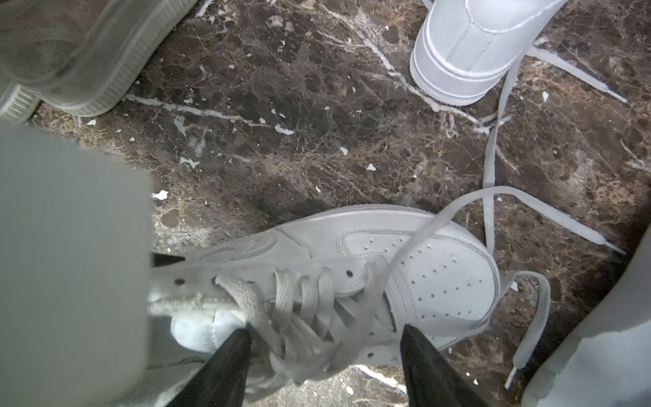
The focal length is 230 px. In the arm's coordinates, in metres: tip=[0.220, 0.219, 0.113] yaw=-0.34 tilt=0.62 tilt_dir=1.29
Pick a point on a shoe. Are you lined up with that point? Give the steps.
Shoe: at (78, 48)
Going straight down, the gripper lands at: (324, 332)
Offset right in the image ~ -0.198 m
Offset up in the image ~ 0.178 m
Image right, in the arm's axes = (cos(yaw), sin(yaw)) = (cos(-0.34), sin(-0.34)) = (0.943, -0.333)
Image up, in the arm's axes = (-sin(yaw), cos(yaw)) = (0.333, 0.943)
Move = offset right * image right + offset up * image up = -0.198 * (0.943, -0.333) + 0.178 * (0.333, 0.943) = (-0.127, 0.234) m
New position = tip + move = (0.220, 0.219) + (-0.127, 0.234) = (0.093, 0.453) m
Distance to move = sqrt((-0.127)**2 + 0.234**2) = 0.266 m
Lined up (within 0.02 m)? 0.266 >= 0.02, so no
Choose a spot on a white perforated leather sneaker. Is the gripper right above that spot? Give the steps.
White perforated leather sneaker: at (475, 36)
Going straight down, the gripper lands at: (324, 332)
Offset right in the image ~ 0.090 m
Offset up in the image ~ 0.154 m
Image right, in the arm's axes = (cos(yaw), sin(yaw)) = (cos(-0.34), sin(-0.34)) = (0.943, -0.333)
Image up, in the arm's axes = (-sin(yaw), cos(yaw)) = (0.333, 0.943)
Move = offset right * image right + offset up * image up = 0.090 * (0.943, -0.333) + 0.154 * (0.333, 0.943) = (0.136, 0.115) m
New position = tip + move = (0.220, 0.219) + (0.136, 0.115) = (0.356, 0.334) m
Distance to move = sqrt(0.136**2 + 0.115**2) = 0.178 m
Lined up (within 0.02 m)? 0.178 >= 0.02, so no
